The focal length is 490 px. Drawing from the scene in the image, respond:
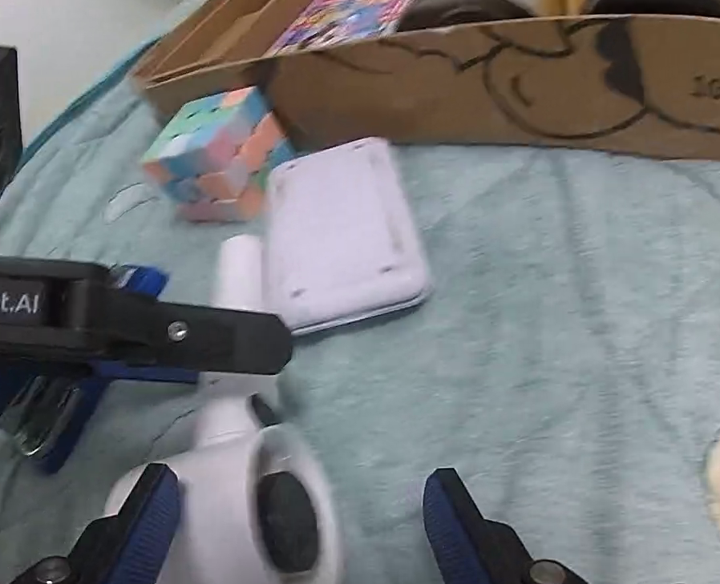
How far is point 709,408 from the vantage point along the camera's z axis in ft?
0.402

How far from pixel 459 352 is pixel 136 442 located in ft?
0.463

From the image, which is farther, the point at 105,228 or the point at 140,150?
the point at 140,150

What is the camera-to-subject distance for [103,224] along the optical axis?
0.334m

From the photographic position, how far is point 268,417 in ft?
0.507

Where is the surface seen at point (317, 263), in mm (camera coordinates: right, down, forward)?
(-17, -11, 194)

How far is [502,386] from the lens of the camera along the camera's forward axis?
0.155 metres

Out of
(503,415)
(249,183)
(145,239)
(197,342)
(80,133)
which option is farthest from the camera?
(80,133)

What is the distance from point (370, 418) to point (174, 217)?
0.201m

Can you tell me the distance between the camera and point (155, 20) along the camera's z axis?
0.891 metres

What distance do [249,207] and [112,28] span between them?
33.67 inches

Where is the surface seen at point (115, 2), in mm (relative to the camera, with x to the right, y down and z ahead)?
(-470, -610, 790)

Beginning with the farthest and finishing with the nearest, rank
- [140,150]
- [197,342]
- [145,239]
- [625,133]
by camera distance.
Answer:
[140,150], [145,239], [625,133], [197,342]

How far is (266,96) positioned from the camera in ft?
0.810

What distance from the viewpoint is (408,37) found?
0.188 m

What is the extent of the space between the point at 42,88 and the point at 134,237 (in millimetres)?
671

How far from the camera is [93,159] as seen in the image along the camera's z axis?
0.437 m

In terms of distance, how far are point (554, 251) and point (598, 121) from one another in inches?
2.51

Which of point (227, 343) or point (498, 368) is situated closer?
point (227, 343)

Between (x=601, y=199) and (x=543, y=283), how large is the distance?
2.09 inches

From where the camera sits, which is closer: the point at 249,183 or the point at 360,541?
the point at 360,541

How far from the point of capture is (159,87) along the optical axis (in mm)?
267

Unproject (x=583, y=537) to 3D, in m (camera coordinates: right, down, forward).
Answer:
(0.064, 0.065, 0.114)
